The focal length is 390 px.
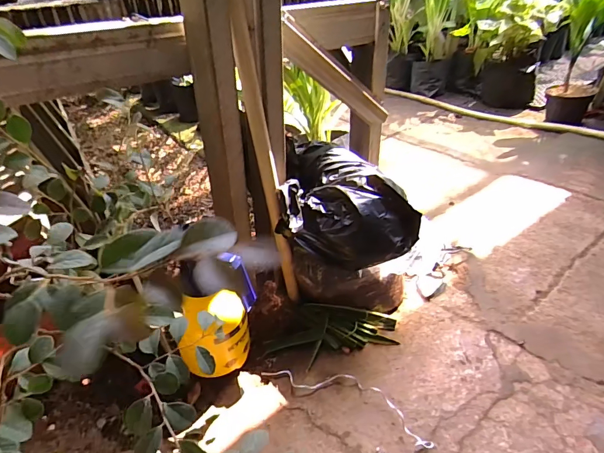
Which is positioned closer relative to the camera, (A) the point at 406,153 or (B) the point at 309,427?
(B) the point at 309,427

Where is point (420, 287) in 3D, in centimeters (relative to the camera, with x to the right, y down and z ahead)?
(26.5, 13.7, 86.5)

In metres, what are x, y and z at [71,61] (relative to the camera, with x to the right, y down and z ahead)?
(-0.289, -0.207, 0.485)

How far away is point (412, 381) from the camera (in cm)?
69.0

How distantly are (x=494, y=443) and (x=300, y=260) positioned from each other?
0.44 meters

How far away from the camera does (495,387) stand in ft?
2.20

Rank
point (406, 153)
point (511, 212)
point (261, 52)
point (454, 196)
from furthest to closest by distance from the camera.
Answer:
point (406, 153)
point (454, 196)
point (511, 212)
point (261, 52)

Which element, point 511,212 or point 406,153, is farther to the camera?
point 406,153

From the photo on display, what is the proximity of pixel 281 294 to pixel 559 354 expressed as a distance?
1.783 ft

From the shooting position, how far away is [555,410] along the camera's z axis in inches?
25.01

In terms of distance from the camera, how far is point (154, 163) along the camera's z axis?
60.70 inches

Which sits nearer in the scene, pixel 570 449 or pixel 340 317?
pixel 570 449

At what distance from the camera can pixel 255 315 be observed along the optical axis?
821 millimetres

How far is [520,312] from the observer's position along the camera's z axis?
79.1 centimetres

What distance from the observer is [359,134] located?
90.8 cm

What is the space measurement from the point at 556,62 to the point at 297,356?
218.9 cm

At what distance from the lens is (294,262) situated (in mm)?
771

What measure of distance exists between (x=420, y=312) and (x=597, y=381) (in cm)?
31.0

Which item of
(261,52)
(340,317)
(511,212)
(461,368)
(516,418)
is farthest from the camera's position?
(511,212)

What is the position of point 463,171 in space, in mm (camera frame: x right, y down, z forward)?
(523, -179, 1252)

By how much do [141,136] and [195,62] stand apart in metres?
1.34

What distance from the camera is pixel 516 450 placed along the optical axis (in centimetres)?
58.9

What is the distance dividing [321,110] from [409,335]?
628 mm
